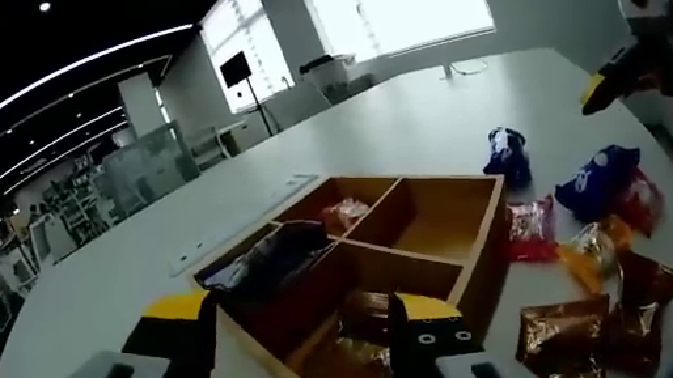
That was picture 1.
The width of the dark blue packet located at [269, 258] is 3 cm.
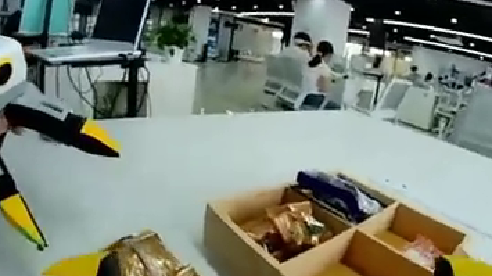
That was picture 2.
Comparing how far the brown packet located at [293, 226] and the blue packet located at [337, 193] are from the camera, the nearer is the brown packet.
